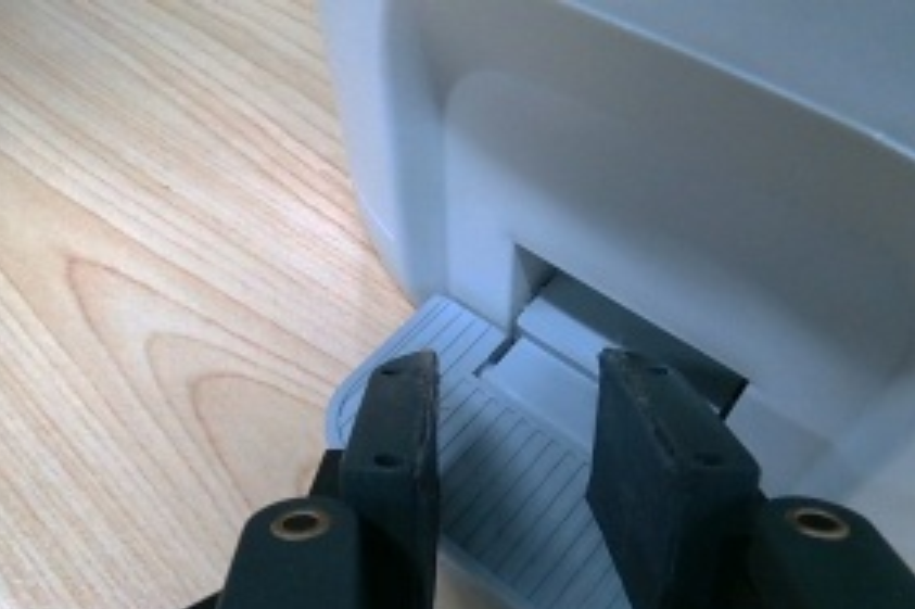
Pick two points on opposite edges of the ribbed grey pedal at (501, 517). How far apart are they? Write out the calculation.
Actual span ≈ 2.3 cm
Edge pixels: (457, 565), (572, 444)
Apparent span = √((572 − 457)² + (565 − 444)²) = 167 px
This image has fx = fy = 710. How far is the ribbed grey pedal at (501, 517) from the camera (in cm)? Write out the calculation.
Depth = focal length × actual span ÷ apparent span = 710 × 2.3 ÷ 167 = 9.8 cm
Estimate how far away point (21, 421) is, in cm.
13.1
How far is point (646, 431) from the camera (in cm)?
8.0
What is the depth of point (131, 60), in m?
0.194
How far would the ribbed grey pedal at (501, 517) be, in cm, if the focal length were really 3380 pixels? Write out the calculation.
Depth = focal length × actual span ÷ apparent span = 3380 × 2.3 ÷ 167 = 46.6 cm
